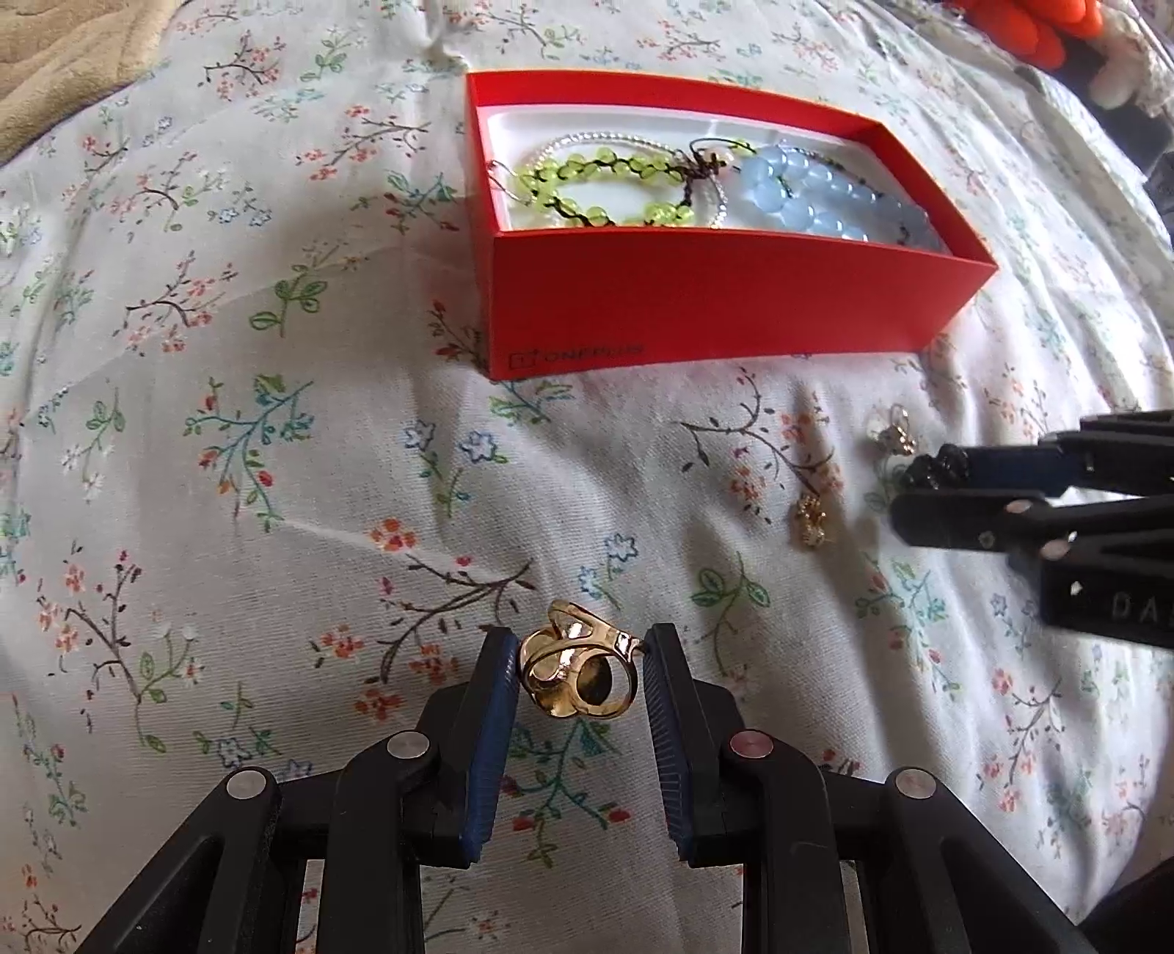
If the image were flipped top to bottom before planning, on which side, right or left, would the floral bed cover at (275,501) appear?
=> Left.
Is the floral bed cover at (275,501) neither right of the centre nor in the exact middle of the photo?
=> Yes.
